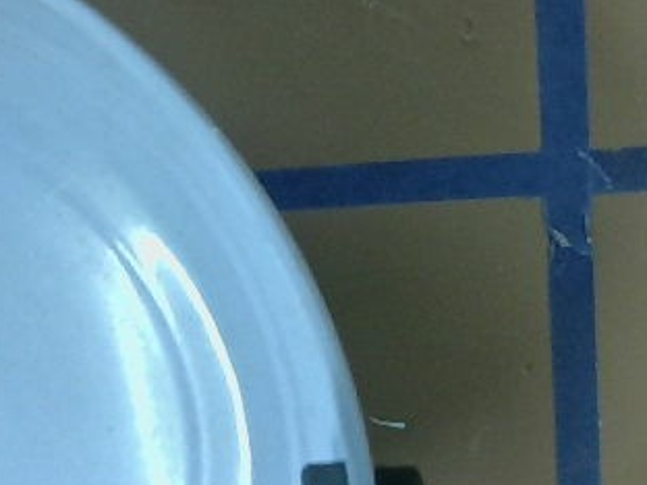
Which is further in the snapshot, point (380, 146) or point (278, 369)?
point (380, 146)

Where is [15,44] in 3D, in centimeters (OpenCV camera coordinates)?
(-5.7, -3.7, 17.4)

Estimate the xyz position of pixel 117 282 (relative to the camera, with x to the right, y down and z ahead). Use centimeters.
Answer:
(-3.6, 0.7, 16.7)

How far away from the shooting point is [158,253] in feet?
0.541

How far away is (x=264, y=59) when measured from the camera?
0.686 ft

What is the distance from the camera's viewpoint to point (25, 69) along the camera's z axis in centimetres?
17.3

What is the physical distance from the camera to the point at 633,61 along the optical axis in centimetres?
19.9

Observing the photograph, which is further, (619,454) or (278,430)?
(619,454)

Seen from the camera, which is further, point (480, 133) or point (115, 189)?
point (480, 133)

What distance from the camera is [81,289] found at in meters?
0.168

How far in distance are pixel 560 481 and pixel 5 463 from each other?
128 mm

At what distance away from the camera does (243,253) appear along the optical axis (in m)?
0.161

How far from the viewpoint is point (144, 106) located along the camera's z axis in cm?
16.6

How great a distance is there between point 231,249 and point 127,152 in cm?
2.5

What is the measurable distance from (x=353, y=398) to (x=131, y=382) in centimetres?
4.1

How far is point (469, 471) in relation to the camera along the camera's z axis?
0.771 feet

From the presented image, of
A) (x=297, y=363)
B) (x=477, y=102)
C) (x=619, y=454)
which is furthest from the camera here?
(x=619, y=454)

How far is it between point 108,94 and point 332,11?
58 mm

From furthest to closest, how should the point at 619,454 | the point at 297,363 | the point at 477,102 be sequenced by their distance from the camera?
1. the point at 619,454
2. the point at 477,102
3. the point at 297,363

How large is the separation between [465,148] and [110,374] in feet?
0.297

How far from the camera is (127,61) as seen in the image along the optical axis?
6.68 inches

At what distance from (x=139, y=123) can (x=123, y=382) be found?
46mm

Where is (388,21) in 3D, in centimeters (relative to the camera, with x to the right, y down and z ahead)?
(1.4, -4.7, 20.3)
